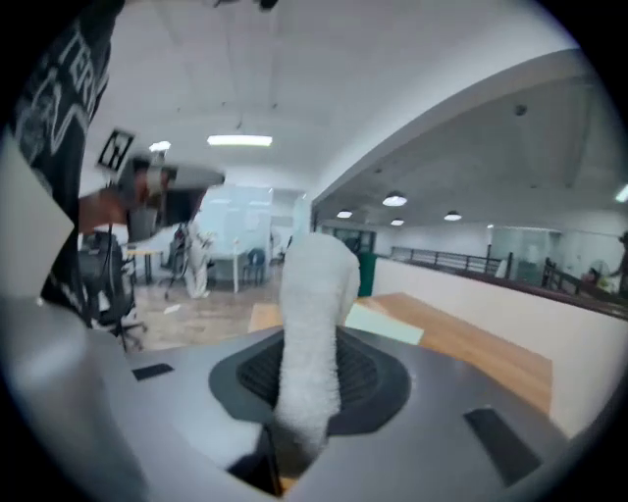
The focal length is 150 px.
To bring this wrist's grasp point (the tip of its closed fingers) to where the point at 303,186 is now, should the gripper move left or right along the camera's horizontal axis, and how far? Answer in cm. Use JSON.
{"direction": "left", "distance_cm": 29.6}

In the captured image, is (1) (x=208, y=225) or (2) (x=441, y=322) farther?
(1) (x=208, y=225)

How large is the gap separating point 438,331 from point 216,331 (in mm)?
2038

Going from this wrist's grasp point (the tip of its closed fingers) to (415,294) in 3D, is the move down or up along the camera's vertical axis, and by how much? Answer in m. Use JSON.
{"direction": "down", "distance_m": 0.264}

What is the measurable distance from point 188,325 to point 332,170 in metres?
3.338

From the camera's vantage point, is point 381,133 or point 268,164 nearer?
point 381,133

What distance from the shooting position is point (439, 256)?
5.962 m

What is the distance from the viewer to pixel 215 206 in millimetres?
3201

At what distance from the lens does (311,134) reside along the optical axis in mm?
3043

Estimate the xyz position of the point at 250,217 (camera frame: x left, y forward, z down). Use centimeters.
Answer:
(161.2, 348.8, -83.9)

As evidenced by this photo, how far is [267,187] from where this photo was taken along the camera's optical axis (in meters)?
3.504

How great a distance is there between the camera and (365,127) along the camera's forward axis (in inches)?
59.33

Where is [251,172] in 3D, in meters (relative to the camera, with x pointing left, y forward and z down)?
(1.609, 3.335, -1.997)

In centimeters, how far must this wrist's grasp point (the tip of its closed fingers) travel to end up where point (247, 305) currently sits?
255.1

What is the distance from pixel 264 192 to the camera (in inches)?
138.36

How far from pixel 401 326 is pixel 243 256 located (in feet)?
11.685

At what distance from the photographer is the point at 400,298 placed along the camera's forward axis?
916mm

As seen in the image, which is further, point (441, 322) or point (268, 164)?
point (268, 164)

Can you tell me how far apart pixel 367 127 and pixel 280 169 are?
2.643 metres

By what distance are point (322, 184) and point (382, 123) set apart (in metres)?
1.997

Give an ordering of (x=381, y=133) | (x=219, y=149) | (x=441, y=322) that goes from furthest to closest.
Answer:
(x=219, y=149)
(x=381, y=133)
(x=441, y=322)

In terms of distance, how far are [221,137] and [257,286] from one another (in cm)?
304.6

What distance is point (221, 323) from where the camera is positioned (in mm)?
1610

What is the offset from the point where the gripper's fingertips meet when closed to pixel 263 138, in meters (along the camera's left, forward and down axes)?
(0.904, 2.066, -2.032)

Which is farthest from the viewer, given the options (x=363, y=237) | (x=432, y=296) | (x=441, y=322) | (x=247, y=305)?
(x=363, y=237)

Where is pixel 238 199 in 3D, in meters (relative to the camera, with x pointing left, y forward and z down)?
(1.900, 3.352, -1.278)

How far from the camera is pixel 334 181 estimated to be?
8.337 feet
